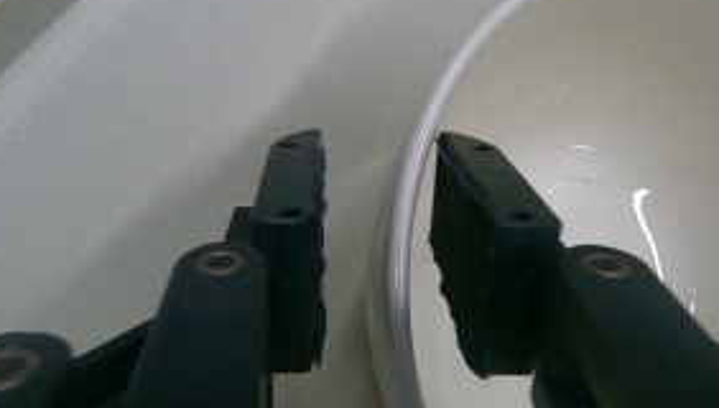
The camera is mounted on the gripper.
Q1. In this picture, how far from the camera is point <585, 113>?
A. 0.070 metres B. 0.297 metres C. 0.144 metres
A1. C. 0.144 metres

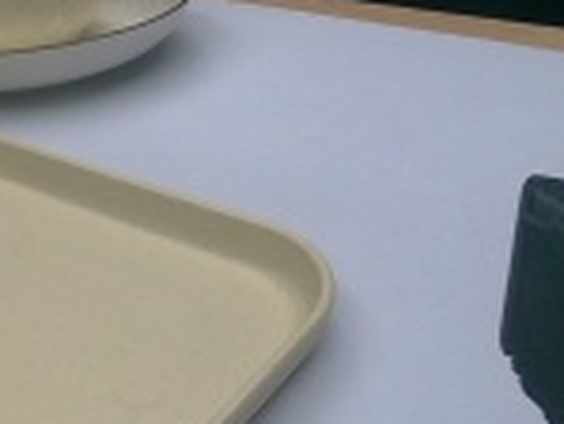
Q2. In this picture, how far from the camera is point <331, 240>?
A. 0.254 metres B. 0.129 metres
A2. A. 0.254 metres

